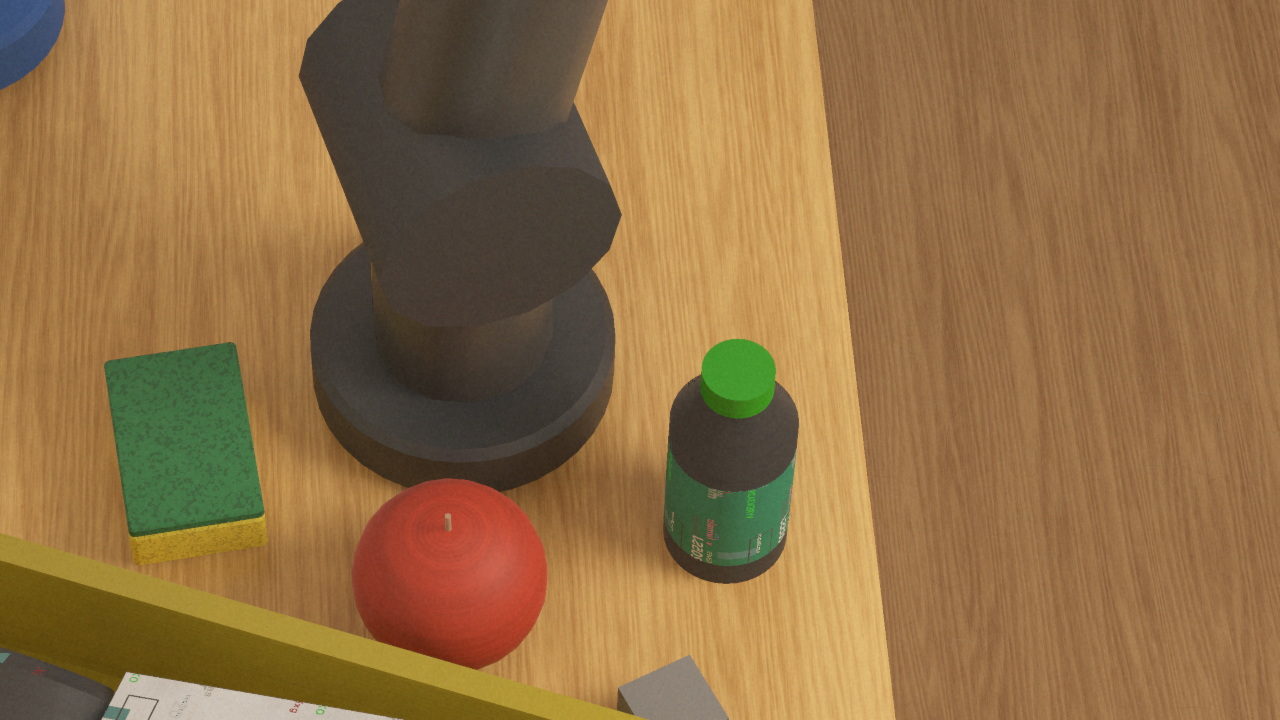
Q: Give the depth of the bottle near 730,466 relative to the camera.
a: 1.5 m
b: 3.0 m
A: a
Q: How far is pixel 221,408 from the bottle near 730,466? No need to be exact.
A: 0.2 m
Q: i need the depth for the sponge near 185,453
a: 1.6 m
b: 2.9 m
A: a
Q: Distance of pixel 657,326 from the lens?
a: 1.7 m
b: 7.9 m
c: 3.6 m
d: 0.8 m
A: a
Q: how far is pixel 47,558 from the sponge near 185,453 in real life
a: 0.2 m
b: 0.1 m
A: b
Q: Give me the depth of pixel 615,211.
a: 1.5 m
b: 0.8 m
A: a
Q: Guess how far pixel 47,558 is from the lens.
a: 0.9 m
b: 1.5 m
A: b
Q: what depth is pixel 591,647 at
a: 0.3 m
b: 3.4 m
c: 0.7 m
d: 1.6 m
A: d
